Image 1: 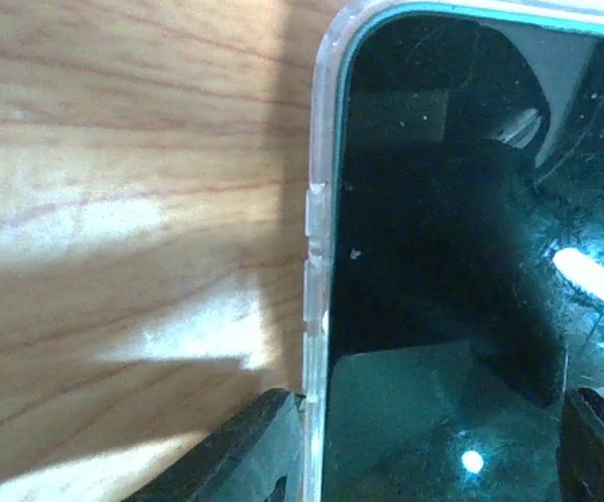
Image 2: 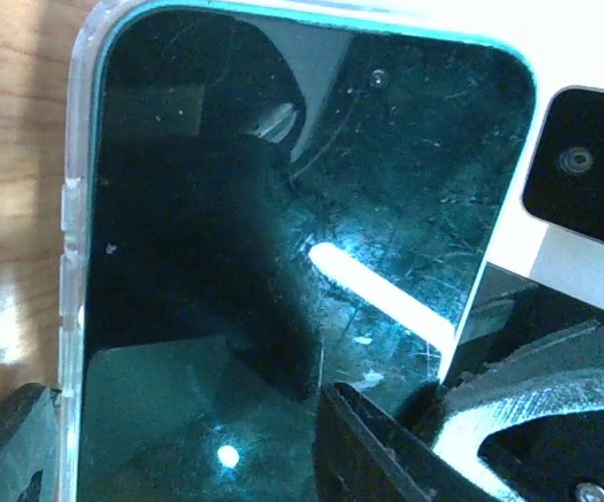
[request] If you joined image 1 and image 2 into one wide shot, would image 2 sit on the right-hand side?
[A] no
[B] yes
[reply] B
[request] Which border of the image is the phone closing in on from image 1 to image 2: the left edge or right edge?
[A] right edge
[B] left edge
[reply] B
